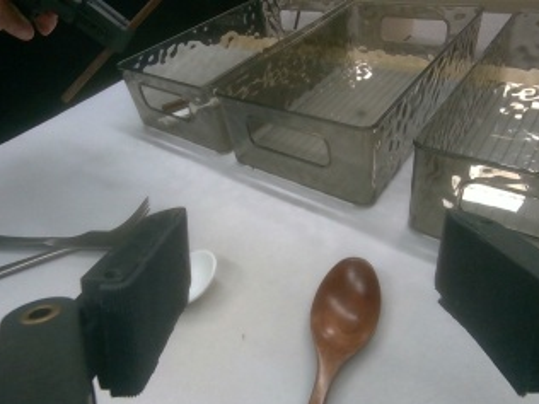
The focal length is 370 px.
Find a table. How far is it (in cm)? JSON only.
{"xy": [55, 186], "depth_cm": 39.6}
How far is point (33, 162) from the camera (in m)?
0.438
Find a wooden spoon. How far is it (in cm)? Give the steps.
Position in the image: (341, 324)
Edge pixels: (312, 332), (373, 334)
Size in pixels = sqrt((373 - 312)^2 + (334 - 332)^2) = 61 px
Real size: about 3.6 cm
Distance from the camera = focal length * real size / size in pixels = 370 * 3.6 / 61 = 21.8 cm
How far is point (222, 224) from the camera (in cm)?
31.5
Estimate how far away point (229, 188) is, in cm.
34.8
